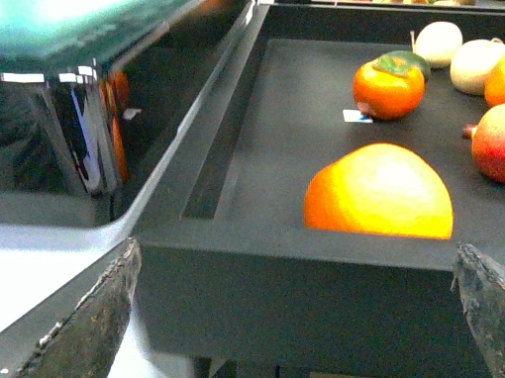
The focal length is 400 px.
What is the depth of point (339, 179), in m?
0.234
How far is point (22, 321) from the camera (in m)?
0.068
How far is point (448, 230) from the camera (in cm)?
22.1
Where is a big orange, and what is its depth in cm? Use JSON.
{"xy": [379, 192], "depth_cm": 21.7}
